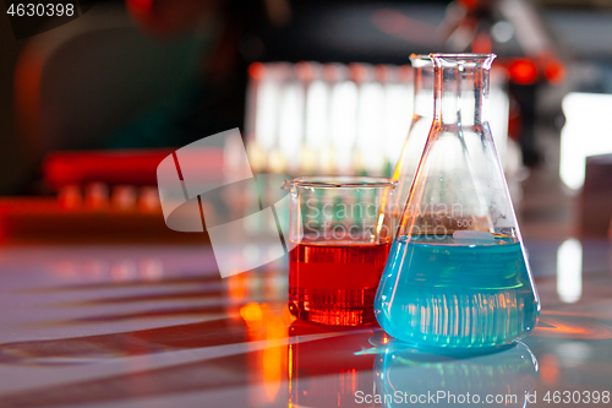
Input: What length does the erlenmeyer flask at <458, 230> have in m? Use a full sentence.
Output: Physically, the erlenmeyer flask at <458, 230> is about 0.181 meters in length.
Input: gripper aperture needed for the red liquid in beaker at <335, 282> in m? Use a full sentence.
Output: The real-world width of the red liquid in beaker at <335, 282> is close to 0.065 meters.
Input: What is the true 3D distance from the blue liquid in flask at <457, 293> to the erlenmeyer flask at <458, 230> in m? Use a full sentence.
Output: The actual distance between the blue liquid in flask at <457, 293> and the erlenmeyer flask at <458, 230> is close to 0.047 meters.
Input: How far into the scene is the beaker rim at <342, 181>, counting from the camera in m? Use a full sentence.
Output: Looking through the camera, the beaker rim at <342, 181> is about 0.636 meters away.
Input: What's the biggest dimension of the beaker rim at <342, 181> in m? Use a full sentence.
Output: The overall length of the beaker rim at <342, 181> works out to 0.076 meters.
